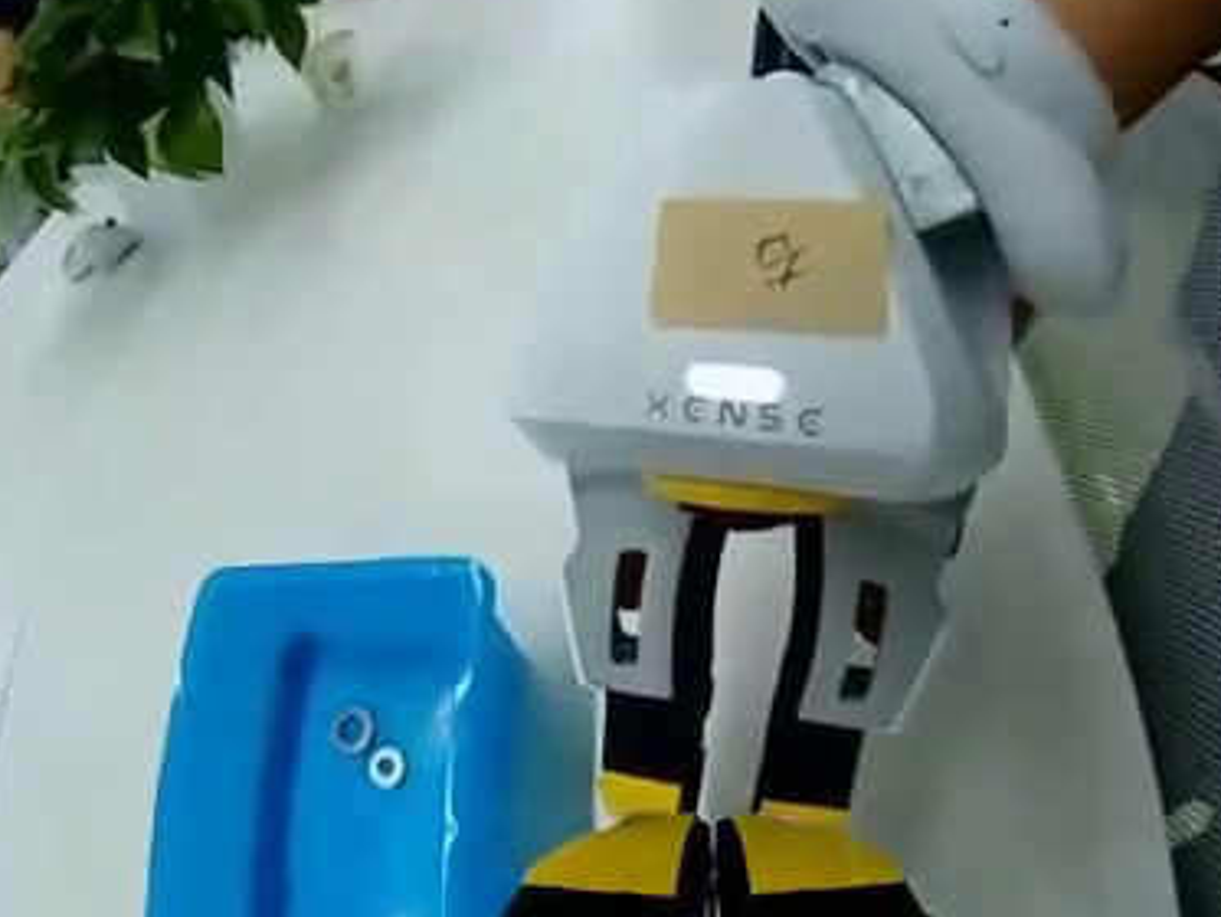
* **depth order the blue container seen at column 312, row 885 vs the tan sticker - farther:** The blue container
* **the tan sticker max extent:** 2.4 cm
